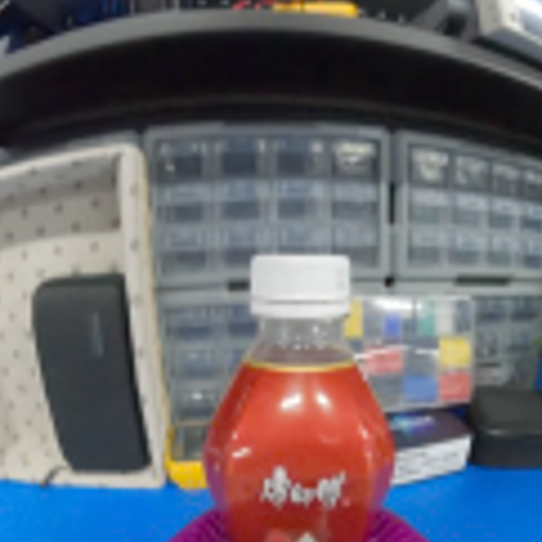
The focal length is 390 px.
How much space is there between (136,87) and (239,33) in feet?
0.639

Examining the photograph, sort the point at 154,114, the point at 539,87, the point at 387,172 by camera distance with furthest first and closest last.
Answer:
1. the point at 154,114
2. the point at 387,172
3. the point at 539,87

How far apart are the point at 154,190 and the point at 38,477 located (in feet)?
1.185

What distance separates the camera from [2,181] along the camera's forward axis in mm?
318

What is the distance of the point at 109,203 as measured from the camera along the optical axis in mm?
398

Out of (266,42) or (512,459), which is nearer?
(266,42)

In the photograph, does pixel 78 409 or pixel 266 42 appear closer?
pixel 266 42

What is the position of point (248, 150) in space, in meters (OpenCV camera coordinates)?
(-0.026, -0.138, 0.427)

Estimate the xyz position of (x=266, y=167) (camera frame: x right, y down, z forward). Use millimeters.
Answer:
(-6, -117, 433)

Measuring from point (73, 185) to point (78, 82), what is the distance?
0.120 m

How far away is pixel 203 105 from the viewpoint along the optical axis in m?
0.552

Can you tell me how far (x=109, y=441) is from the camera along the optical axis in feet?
1.165

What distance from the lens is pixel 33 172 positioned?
320mm

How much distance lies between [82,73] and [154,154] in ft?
0.430

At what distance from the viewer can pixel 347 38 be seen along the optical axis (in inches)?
11.43

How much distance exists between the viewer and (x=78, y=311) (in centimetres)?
33.1

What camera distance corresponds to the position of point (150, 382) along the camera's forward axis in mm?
350

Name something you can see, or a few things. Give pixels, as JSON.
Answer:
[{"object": "white-capped red drink bottle", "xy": [297, 472]}]
